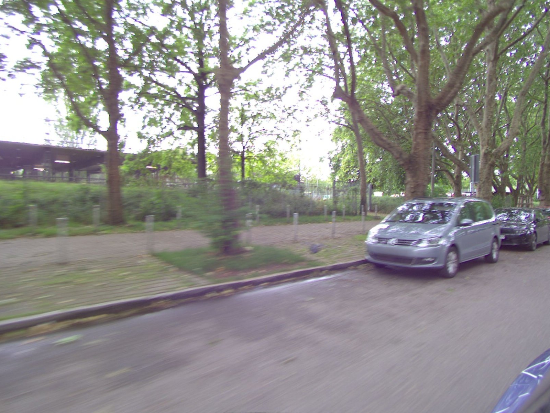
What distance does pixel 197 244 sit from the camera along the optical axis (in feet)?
30.7

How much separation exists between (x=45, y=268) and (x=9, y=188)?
10146 mm

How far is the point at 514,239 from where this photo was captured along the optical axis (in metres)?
11.8

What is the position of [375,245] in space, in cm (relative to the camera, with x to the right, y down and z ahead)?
(221, 82, 766)

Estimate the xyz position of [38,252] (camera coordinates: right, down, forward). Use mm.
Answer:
(-5354, 988, 7478)

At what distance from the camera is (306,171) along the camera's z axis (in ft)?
193

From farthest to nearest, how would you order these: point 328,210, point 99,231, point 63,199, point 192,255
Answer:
1. point 328,210
2. point 63,199
3. point 99,231
4. point 192,255

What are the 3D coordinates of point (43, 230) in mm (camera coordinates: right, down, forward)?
(-7111, 701, 10161)

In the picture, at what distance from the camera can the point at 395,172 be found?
114 feet

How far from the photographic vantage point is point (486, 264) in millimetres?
8738

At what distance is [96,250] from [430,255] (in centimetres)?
748

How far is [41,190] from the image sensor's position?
14.6m

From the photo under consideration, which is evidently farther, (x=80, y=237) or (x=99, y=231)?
(x=99, y=231)

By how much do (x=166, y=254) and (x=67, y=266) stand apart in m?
1.92

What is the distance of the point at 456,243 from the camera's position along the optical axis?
301 inches

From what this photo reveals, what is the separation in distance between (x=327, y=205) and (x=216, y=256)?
17.0 m

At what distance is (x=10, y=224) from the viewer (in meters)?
11.2

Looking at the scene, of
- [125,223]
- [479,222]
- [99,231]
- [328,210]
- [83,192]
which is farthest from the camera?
[328,210]

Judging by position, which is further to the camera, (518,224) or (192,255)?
(518,224)

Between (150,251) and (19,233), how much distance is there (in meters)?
5.06

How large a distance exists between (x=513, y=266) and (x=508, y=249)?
3803 mm

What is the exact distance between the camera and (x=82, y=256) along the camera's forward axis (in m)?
7.31

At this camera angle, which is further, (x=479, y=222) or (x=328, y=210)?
(x=328, y=210)
